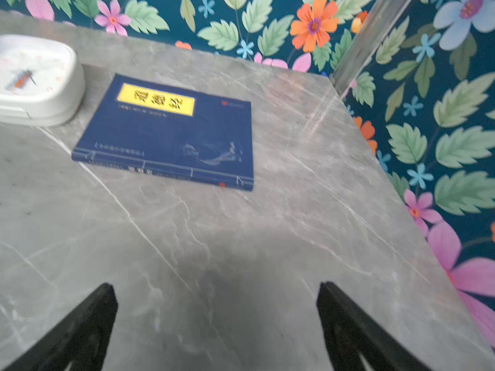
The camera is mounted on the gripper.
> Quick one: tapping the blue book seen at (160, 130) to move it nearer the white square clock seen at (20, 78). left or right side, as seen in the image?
right
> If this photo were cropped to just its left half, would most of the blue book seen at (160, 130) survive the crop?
yes
